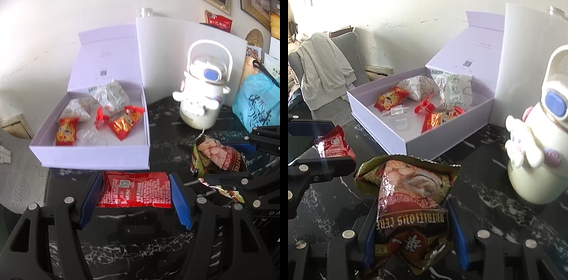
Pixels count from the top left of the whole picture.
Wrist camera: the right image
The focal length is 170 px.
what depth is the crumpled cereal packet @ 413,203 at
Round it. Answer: 0.09 meters
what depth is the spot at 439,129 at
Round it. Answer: 0.22 meters
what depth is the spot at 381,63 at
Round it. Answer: 0.93 meters
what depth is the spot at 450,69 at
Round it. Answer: 0.38 meters
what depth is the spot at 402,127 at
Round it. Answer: 0.30 meters
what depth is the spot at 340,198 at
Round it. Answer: 0.19 meters
